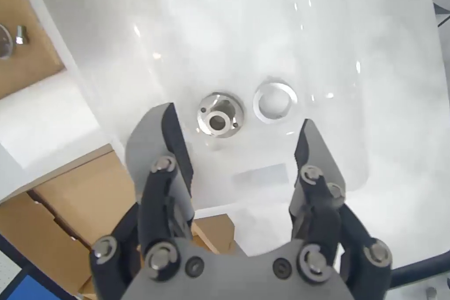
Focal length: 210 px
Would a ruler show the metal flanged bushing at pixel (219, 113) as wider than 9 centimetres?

no

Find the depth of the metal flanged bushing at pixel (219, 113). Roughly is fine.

Roughly 9 inches.

